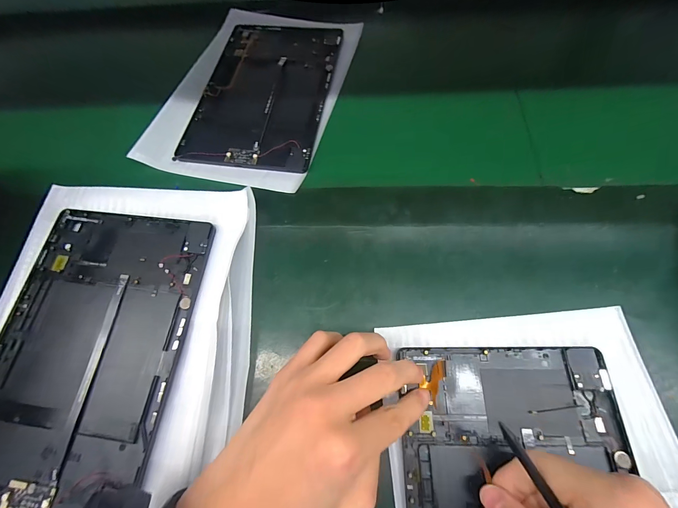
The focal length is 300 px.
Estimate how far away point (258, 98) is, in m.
0.365
